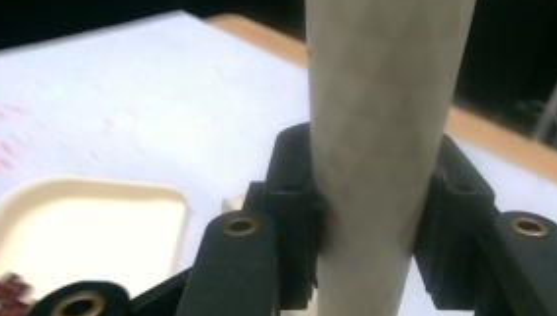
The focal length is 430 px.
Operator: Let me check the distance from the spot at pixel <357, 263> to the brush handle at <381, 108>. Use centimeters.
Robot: 3.7
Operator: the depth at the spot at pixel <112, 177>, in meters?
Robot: 0.338
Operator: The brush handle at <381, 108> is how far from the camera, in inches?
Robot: 2.6
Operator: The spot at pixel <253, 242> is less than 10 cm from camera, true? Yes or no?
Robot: Yes.
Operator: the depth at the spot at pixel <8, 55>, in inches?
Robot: 19.0
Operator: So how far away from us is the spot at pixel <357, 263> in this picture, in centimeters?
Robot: 8.8
